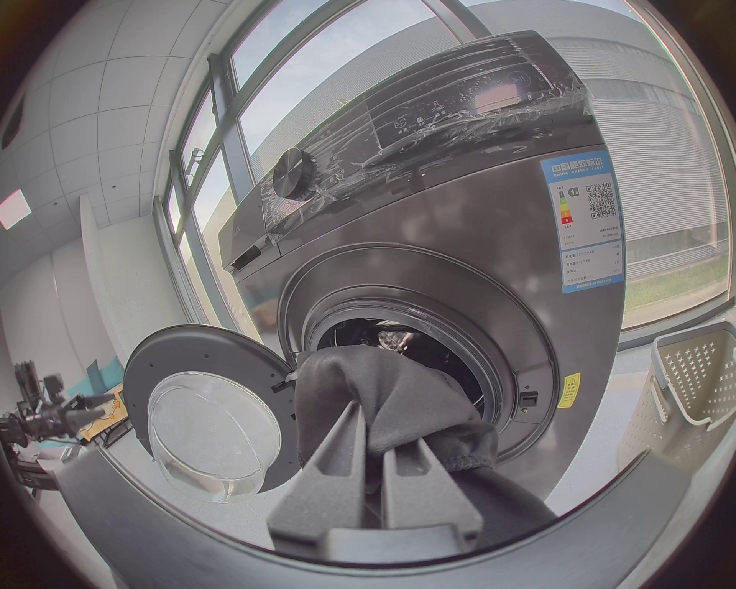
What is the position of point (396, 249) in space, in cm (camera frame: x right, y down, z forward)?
(2.7, -4.3, 19.1)

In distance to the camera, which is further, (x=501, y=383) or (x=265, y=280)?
(x=265, y=280)

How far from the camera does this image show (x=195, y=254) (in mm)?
1970

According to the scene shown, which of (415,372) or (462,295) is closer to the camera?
(415,372)

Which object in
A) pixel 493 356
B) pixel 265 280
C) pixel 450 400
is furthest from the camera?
pixel 265 280

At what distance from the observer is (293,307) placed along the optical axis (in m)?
0.313

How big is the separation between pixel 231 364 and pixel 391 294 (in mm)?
318

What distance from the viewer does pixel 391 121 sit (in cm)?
13.9

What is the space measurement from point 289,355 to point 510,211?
0.421 meters

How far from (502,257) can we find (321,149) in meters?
0.209

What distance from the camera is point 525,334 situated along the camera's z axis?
0.160 meters

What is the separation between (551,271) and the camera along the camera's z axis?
129mm

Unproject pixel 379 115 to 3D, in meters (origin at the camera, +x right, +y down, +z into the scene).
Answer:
(0.010, -0.162, 0.143)

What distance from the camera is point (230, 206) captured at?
4.272ft

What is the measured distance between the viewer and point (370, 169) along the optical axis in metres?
0.161

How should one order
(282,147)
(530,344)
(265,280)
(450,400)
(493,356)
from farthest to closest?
(282,147) → (265,280) → (493,356) → (530,344) → (450,400)

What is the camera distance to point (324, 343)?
0.330m

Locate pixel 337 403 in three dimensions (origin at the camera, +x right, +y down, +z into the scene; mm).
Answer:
(-15, 53, 89)

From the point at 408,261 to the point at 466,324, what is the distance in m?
0.090

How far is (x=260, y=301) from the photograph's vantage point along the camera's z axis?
0.352 metres

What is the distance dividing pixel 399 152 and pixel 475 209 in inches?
3.10

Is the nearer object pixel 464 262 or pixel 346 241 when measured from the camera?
pixel 464 262

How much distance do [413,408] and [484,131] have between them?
0.186m
